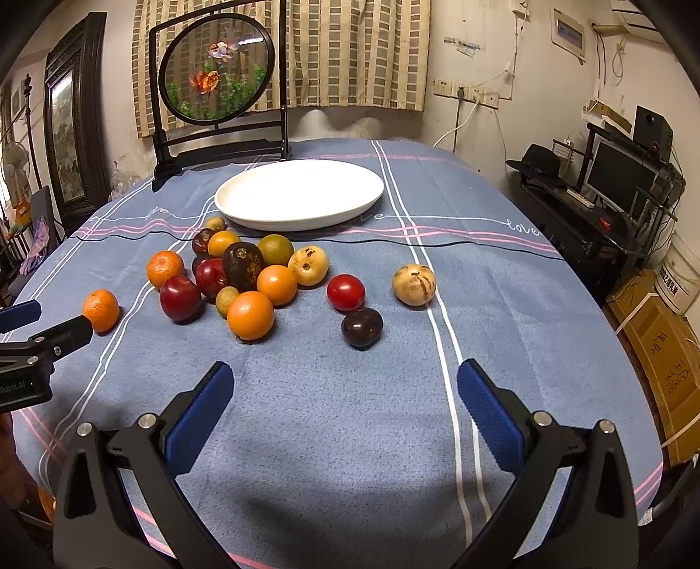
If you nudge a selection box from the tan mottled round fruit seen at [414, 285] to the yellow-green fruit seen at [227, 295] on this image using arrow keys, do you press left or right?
left
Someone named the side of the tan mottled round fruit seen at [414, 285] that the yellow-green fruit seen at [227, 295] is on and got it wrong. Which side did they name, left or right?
right
